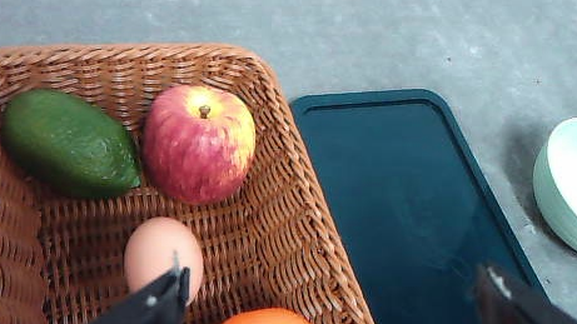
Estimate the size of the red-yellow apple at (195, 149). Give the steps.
Real size ≈ 7.4 cm
Opposite edges: (179, 199), (216, 89)
Size in pixels = √((216 - 179)² + (199 - 89)²) = 116 px
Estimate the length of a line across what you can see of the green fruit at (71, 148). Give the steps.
Real size ≈ 5.5 cm
Opposite edges: (52, 187), (93, 105)
Size in pixels = √((93 - 52)² + (187 - 105)²) = 92 px
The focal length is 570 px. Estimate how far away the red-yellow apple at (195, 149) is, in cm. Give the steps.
Depth = focal length × real size / size in pixels = 570 × 7.4 / 116 = 36.4 cm
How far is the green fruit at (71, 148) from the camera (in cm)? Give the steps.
Depth = focal length × real size / size in pixels = 570 × 5.5 / 92 = 34.1 cm
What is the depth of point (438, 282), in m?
0.432
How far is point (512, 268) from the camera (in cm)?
46.5
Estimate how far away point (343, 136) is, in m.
0.480
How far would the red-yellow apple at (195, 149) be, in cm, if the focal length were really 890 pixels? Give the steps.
Depth = focal length × real size / size in pixels = 890 × 7.4 / 116 = 56.8 cm
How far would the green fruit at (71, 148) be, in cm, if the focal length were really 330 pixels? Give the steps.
Depth = focal length × real size / size in pixels = 330 × 5.5 / 92 = 19.7 cm
